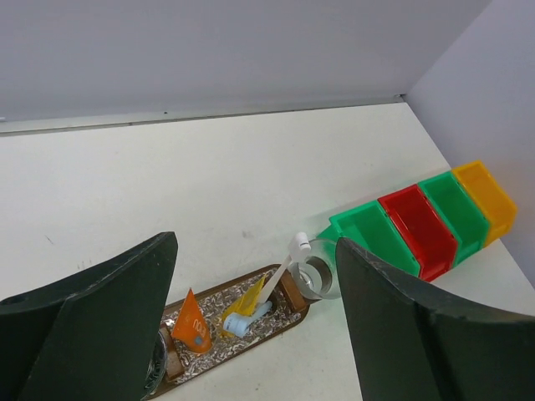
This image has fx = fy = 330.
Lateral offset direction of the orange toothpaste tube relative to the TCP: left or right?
left
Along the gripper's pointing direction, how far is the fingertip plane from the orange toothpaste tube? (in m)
0.029 m
